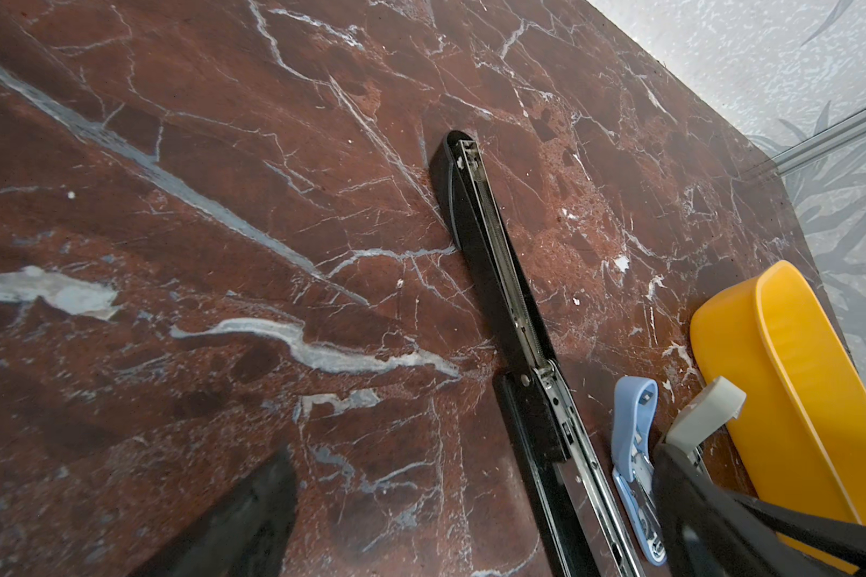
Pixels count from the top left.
From fingertips to the yellow tray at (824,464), what's the distance? Answer in a sentence.
From the fingertips, the distance to the yellow tray comes to 30.5 cm.

